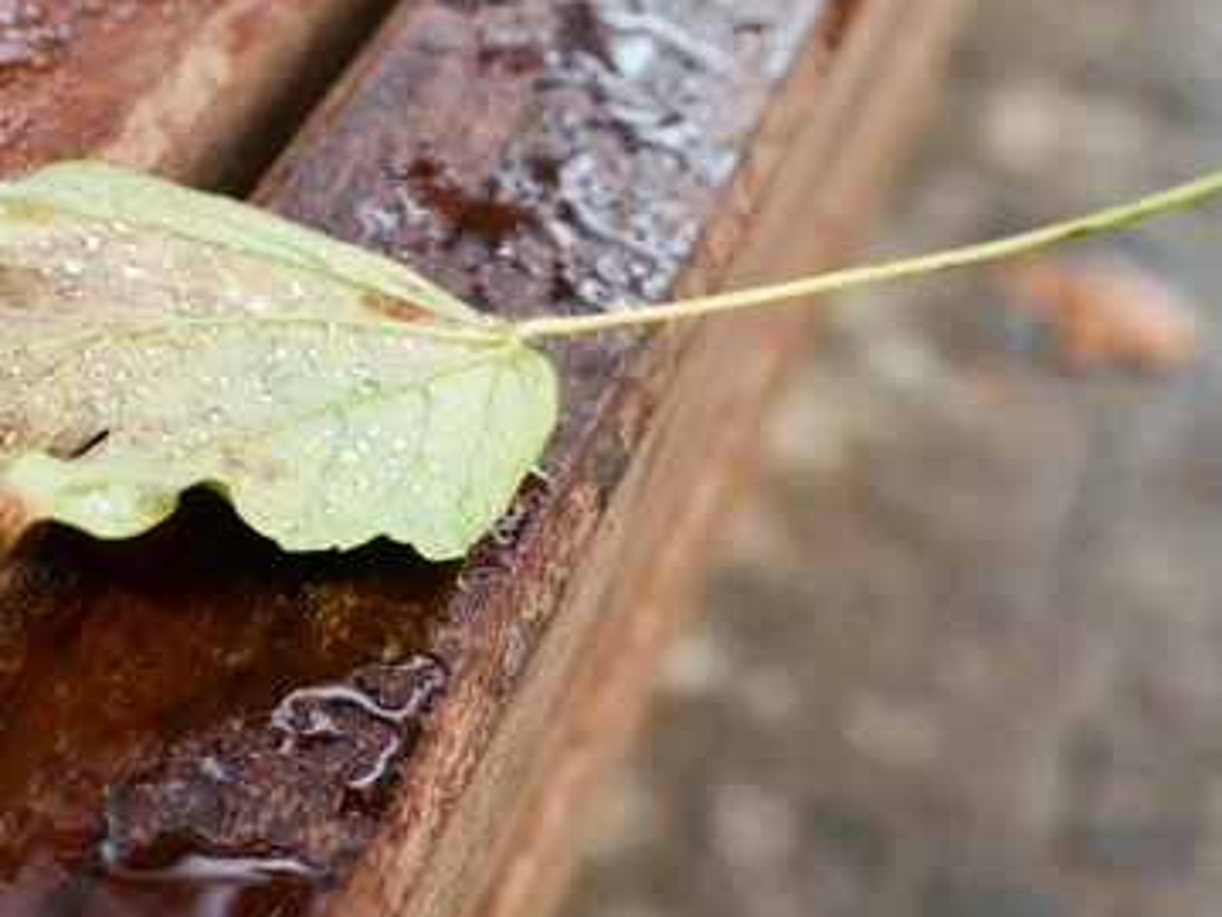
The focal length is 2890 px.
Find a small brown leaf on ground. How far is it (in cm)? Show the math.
Location: (1104, 310)
Endpoints: (992, 273), (1203, 344)
Size in pixels = sqrt((1203 - 992)^2 + (344 - 273)^2) = 223 px
Actual size: about 10.5 cm
Depth = focal length * actual size / size in pixels = 2890 * 10.5 / 223 = 136.1 cm
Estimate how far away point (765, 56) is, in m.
0.721
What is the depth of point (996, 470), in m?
1.292
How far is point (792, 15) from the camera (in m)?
0.731
